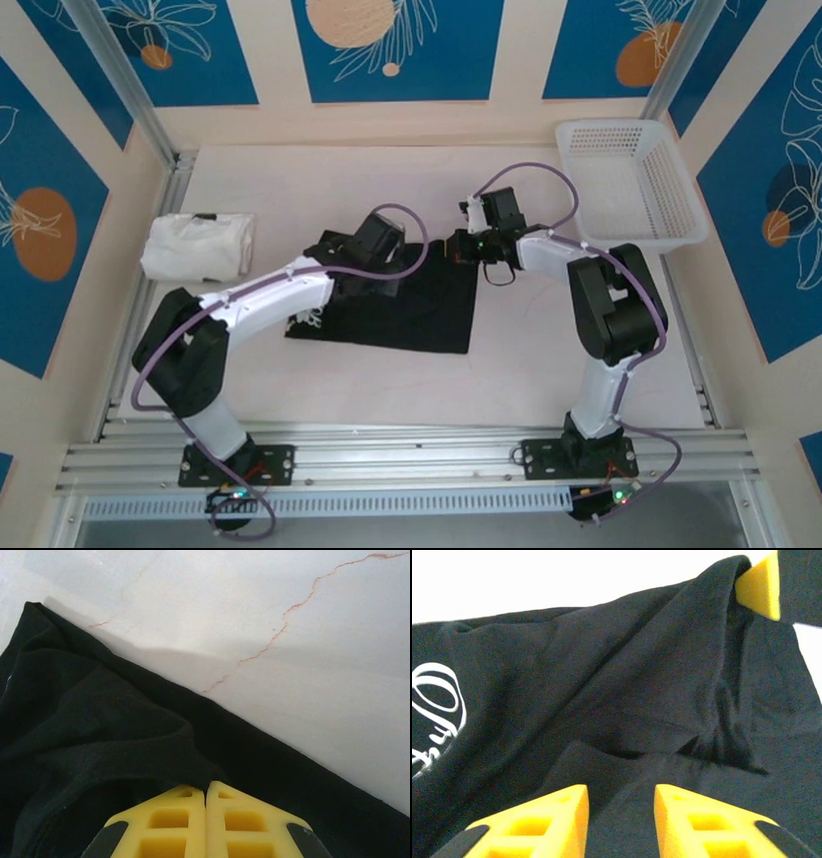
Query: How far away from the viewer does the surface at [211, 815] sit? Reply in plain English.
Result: I'd say 0.07 metres.
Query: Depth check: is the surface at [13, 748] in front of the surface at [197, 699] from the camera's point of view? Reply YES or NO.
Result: NO
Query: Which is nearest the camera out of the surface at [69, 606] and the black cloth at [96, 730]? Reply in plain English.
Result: The black cloth at [96, 730] is closer to the camera.
